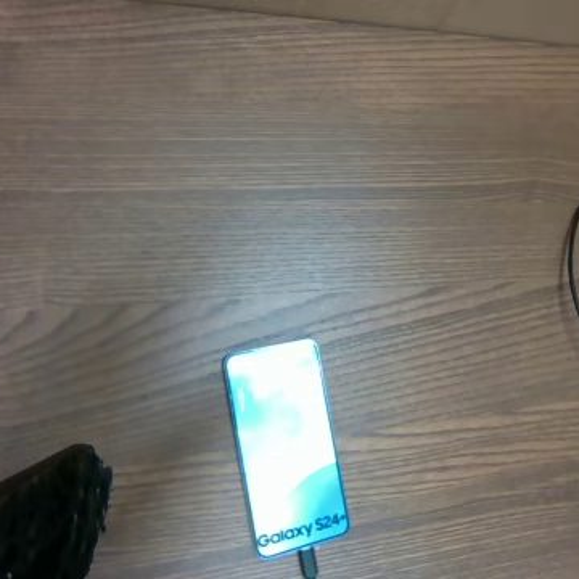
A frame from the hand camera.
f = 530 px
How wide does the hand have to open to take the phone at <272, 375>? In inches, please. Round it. ~3 inches
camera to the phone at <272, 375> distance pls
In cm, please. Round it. ~42 centimeters
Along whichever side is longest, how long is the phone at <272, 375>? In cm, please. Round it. ~16 centimeters
